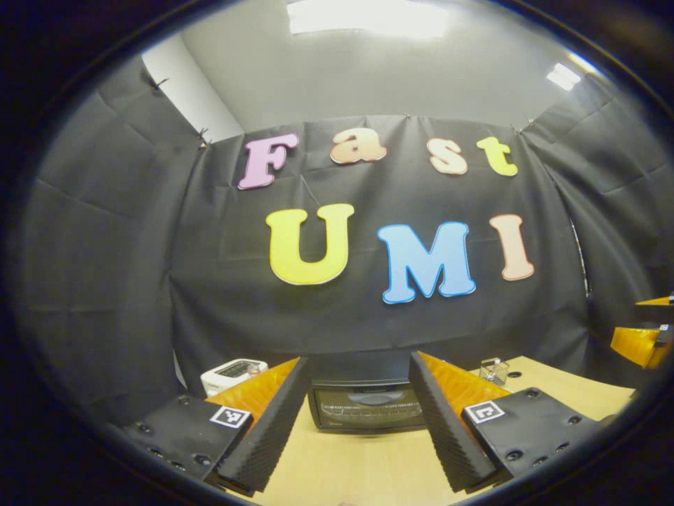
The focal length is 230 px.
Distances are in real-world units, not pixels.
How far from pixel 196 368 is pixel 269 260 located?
2.332 ft

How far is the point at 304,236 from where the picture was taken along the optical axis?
2.931 ft

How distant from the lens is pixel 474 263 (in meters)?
0.759

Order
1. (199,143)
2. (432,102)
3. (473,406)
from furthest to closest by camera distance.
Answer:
(432,102) → (199,143) → (473,406)

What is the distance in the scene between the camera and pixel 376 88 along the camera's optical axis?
5.648 ft

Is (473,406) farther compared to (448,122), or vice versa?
(448,122)

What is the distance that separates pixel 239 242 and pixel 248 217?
0.138m

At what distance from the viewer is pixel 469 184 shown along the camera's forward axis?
0.871 m

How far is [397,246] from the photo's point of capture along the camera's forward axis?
826 millimetres

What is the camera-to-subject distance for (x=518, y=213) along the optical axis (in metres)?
0.787

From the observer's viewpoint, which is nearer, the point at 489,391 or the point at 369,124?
the point at 489,391

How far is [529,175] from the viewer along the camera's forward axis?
831 millimetres

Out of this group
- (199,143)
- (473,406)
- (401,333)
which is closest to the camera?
(473,406)

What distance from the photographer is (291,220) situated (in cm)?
91.0

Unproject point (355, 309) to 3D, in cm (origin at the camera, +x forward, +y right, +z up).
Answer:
(78.8, 6.6, -23.3)

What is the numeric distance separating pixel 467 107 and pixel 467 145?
1.391 m

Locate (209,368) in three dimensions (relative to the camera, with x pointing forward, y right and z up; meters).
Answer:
(0.780, -0.596, -0.591)

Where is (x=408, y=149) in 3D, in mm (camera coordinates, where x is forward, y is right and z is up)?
(985, 351, 598)

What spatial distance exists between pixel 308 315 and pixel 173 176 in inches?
41.47

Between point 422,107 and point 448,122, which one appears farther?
point 422,107

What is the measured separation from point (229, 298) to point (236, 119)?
2702 mm

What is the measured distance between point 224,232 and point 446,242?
3.108 ft

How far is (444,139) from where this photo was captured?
0.994m
